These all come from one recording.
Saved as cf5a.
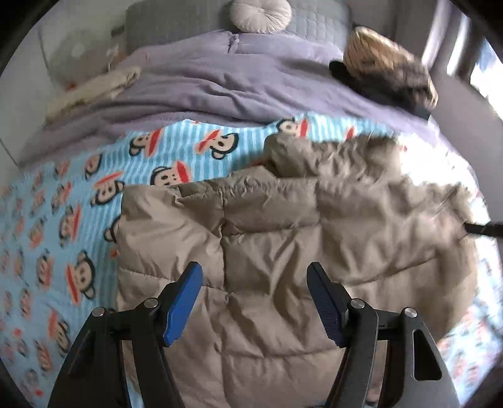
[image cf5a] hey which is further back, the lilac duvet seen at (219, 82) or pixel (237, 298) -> the lilac duvet seen at (219, 82)
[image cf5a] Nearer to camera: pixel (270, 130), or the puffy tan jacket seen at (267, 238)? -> the puffy tan jacket seen at (267, 238)
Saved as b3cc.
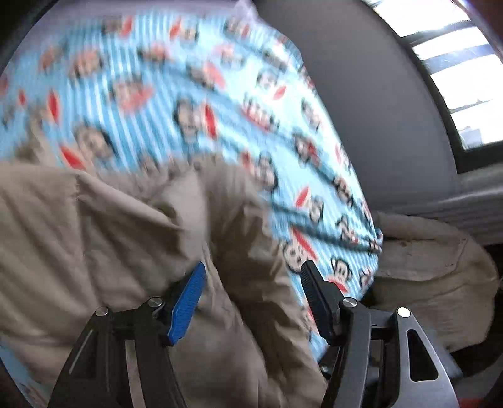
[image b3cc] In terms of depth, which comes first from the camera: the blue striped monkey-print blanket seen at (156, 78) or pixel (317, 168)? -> the blue striped monkey-print blanket seen at (156, 78)
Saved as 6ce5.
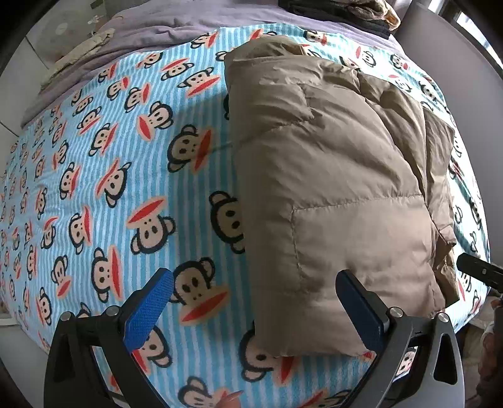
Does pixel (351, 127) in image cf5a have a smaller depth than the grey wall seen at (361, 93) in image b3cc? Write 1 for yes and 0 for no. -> 1
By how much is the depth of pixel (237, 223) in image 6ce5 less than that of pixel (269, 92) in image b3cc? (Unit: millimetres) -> 115 mm
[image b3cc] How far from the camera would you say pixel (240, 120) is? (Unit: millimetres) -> approx. 304 mm
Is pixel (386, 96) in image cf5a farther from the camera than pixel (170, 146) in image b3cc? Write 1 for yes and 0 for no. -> 1
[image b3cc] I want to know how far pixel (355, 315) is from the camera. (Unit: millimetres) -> approx. 62 mm
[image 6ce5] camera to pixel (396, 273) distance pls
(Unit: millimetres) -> approx. 118 mm
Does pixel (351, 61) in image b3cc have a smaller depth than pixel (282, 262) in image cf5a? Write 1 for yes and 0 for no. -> 0
